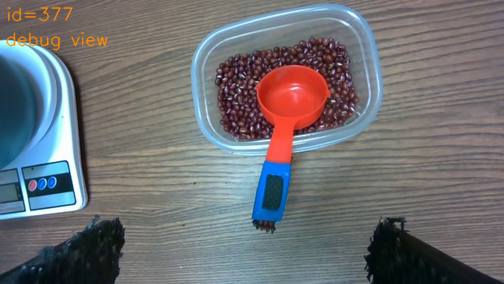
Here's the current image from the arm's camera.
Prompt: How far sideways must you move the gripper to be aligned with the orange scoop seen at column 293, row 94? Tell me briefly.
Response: Roughly 4.2 cm right.

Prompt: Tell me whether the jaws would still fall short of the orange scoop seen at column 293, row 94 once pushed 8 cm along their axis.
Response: Yes.

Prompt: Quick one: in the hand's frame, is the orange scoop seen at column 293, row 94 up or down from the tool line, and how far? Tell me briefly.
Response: Nudge it 0.6 cm up.

